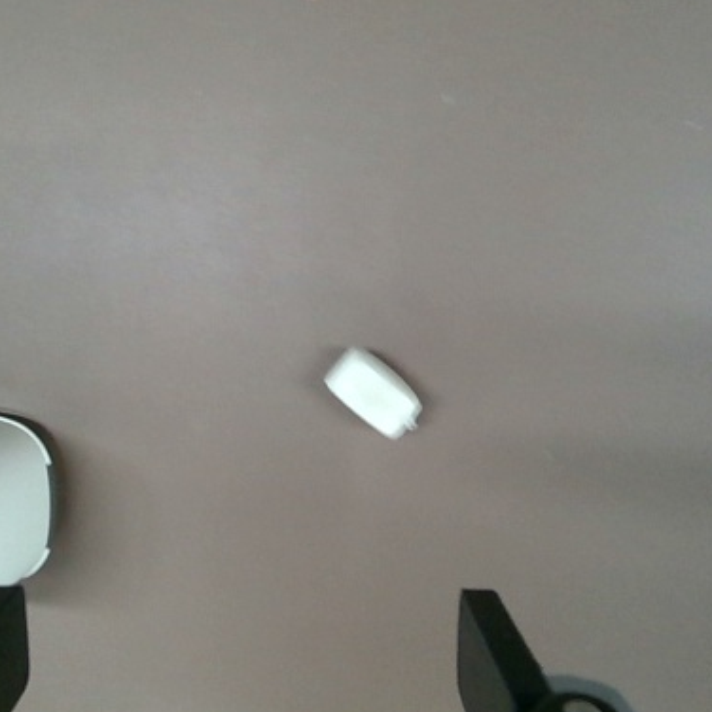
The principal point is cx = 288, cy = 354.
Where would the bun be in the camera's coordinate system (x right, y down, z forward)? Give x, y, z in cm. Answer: (5.7, 2.5, 51.3)
